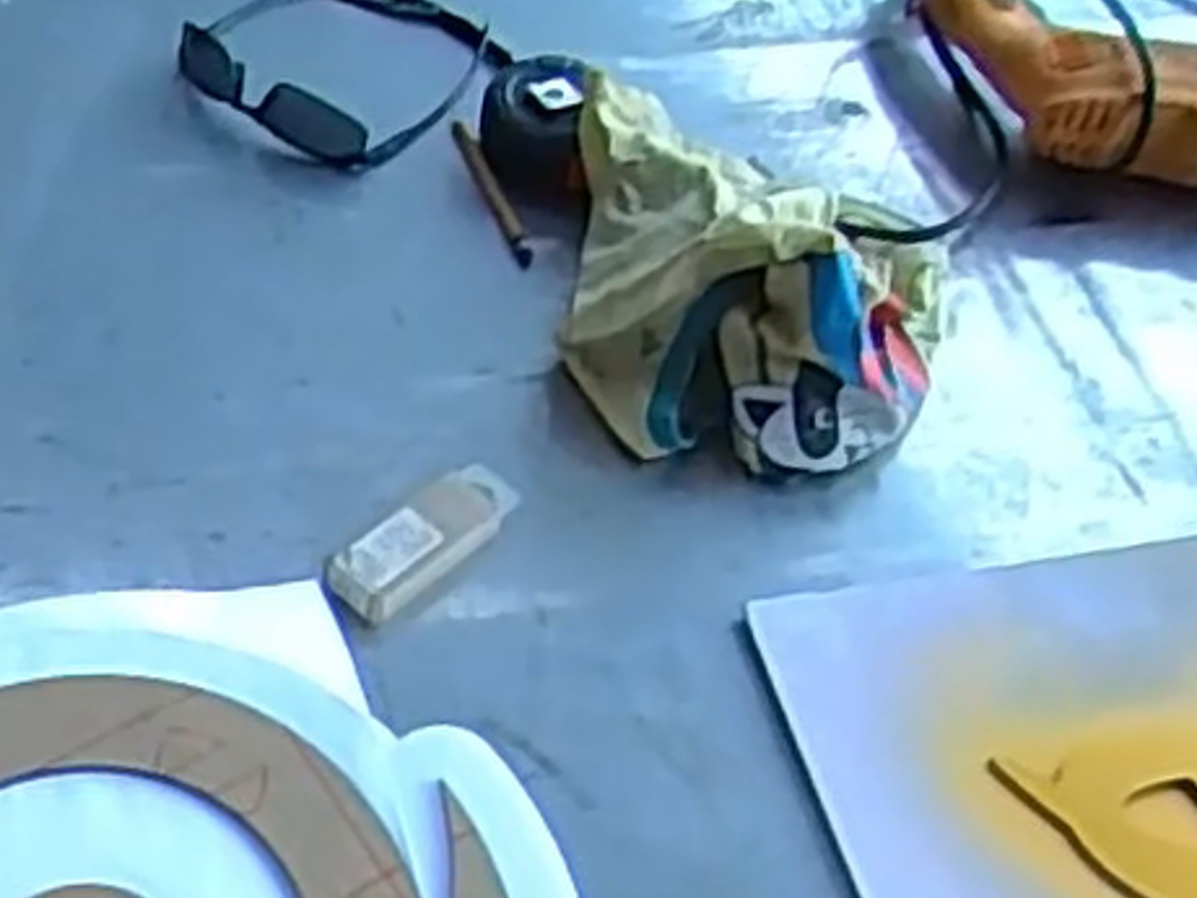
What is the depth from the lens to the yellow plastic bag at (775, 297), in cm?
88.4
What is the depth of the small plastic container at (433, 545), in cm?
78.3
